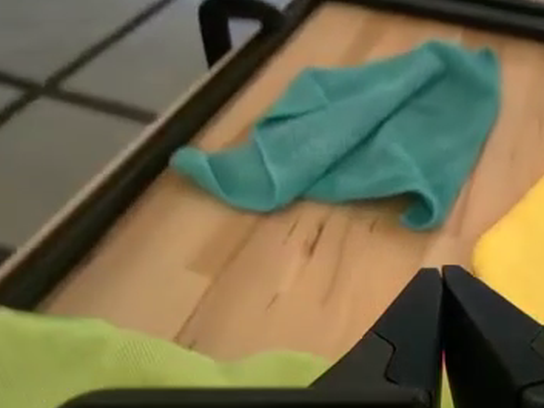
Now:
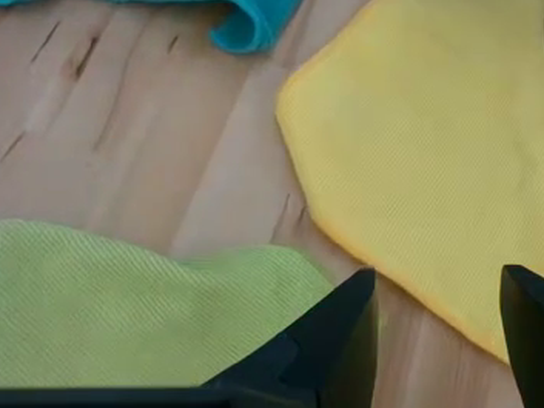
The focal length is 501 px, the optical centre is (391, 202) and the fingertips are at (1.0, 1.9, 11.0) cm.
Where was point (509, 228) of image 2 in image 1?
out of view
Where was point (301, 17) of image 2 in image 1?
[462, 200]
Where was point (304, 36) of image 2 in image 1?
[466, 213]
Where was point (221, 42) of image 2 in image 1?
[407, 222]
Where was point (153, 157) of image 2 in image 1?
[365, 308]
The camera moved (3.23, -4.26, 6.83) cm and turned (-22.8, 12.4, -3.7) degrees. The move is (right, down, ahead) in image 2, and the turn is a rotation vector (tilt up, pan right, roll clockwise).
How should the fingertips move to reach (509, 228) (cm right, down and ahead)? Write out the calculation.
Match in image 1: out of view, so can't triangulate
Depth ≈ 29.5 cm
Right of the camera = (x − centre x) × depth / focal length = (509 − 391) × 29.5 / 501 = 6.9 cm
Down from the camera = (y − centre y) × depth / focal length = (228 − 202) × 29.5 / 501 = 1.5 cm
Offset = (right, down, depth) − fingertips = (6.9, 1.5, 29.5) − (1.0, 1.9, 11.0) = (5.9, -0.4, 18.5) cm
Between the fingers? no
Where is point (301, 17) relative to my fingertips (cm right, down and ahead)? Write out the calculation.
Match in image 1: (462, 200)
Lens distortion: small
Corrected for the turn = (462, 200) rotated by (22.8, -12.4, 3.7) degrees = (360, -9)
Disparity in x = 360 − 301 = 59 px
Pixels from centre = 360 − 391 = -31 px
Depth = (focal length × move right − pixels from centre × move ahead) / disparity = (501 × 3.23 − (-31) × 6.83) / 59 = (1618.23 − (-211.73)) / 59 = 1829.96 / 59 = 31.0 cm
Right of the camera = (x − centre x) × depth / focal length = (301 − 391) × 31.0 / 501 = -5.6 cm
Down from the camera = (y − centre y) × depth / focal length = (17 − 202) × 31.0 / 501 = -11.4 cm
Offset = (right, down, depth) − fingertips = (-5.6, -11.4, 31.0) − (1.0, 1.9, 11.0) = (-6.6, -13.3, 20.0) cm
Between the fingers? no
